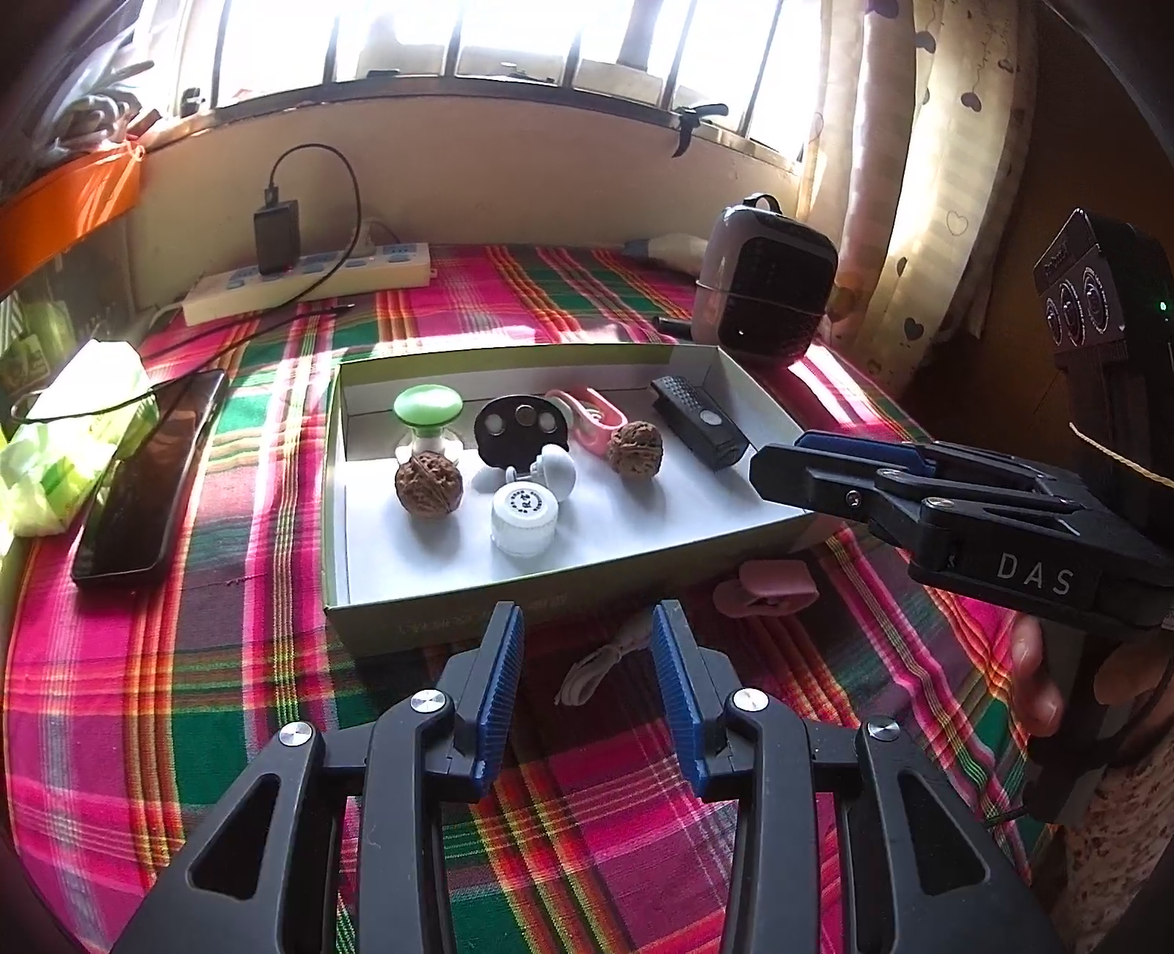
[request] Suppose the box near (405,581) gets bumped leftward in the photo. Does that move it toward the centre?
[reply] No
[request] If this photo were printed across a two-page spread, which page would the box near (405,581) be on, right or left?
[reply] Left
